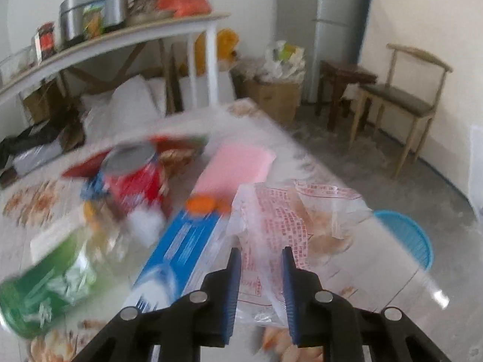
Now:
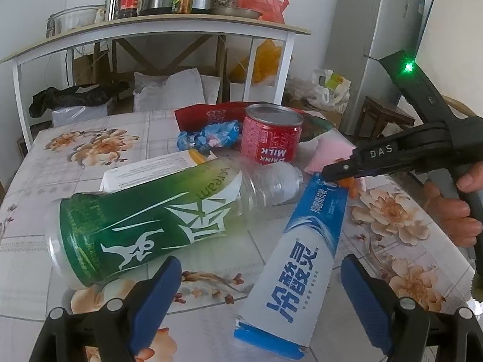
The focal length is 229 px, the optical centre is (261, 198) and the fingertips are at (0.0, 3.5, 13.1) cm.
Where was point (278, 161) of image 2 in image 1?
[138, 206]
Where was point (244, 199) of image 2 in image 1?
[93, 265]
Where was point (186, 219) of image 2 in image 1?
[61, 288]
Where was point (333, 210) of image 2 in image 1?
[191, 251]
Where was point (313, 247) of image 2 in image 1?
[154, 301]
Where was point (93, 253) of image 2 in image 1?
[21, 321]
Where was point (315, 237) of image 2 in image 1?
[158, 289]
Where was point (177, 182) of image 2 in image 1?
[52, 258]
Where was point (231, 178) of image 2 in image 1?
[78, 252]
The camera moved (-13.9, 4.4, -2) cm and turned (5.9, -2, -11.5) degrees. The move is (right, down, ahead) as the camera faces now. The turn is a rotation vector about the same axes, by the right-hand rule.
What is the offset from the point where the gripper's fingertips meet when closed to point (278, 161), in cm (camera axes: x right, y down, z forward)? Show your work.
Same point in image 1: (138, 206)
Lens distortion: too large to triangulate
Estimated depth ≈ 24.3 cm
Right of the camera = (x − centre x) × depth / focal length = (278 − 261) × 24.3 / 229 = 1.8 cm
Down from the camera = (y − centre y) × depth / focal length = (161 − 198) × 24.3 / 229 = -3.9 cm
From the fingertips = (right, down, depth) − fingertips = (1.8, -3.9, 24.3) − (0.0, 3.5, 13.1) = (1.8, -7.4, 11.2) cm
Would closing now pinch that exact spot? no
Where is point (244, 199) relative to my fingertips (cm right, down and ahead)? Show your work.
Same point in image 1: (93, 265)
Lens distortion: too large to triangulate
Estimated depth ≈ 17.4 cm
Right of the camera = (x − centre x) × depth / focal length = (244 − 261) × 17.4 / 229 = -1.3 cm
Down from the camera = (y − centre y) × depth / focal length = (199 − 198) × 17.4 / 229 = 0.1 cm
From the fingertips = (right, down, depth) − fingertips = (-1.3, 0.1, 17.4) − (0.0, 3.5, 13.1) = (-1.3, -3.4, 4.3) cm
Would closing now pinch that exact spot? no
